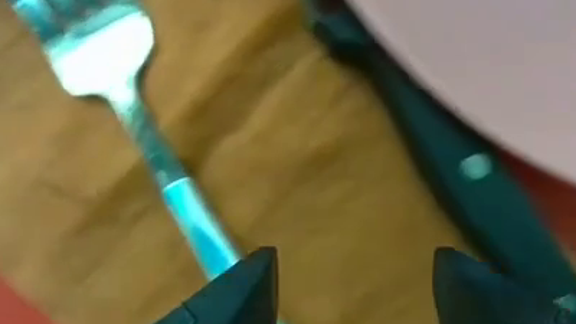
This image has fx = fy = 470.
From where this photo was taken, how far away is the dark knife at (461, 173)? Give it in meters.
0.109 m
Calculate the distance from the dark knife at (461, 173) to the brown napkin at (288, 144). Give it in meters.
0.043 m
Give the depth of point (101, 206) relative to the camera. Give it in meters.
0.129 m
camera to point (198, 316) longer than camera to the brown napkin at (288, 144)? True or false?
false
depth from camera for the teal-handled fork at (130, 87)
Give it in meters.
0.123 m
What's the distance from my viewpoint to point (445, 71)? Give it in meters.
0.109 m
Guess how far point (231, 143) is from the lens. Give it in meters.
0.122 m
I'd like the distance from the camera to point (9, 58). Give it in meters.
0.126 m
